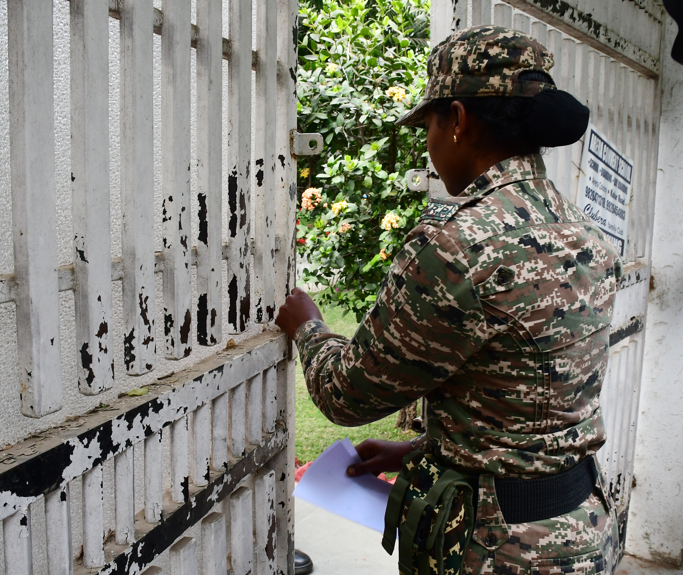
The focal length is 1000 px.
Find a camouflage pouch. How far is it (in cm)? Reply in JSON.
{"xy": [428, 516], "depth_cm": 151.8}
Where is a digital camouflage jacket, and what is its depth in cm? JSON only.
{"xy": [484, 330], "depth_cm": 140.9}
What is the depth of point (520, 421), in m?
1.468
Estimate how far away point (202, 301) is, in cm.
156.7
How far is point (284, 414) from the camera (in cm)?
187.2
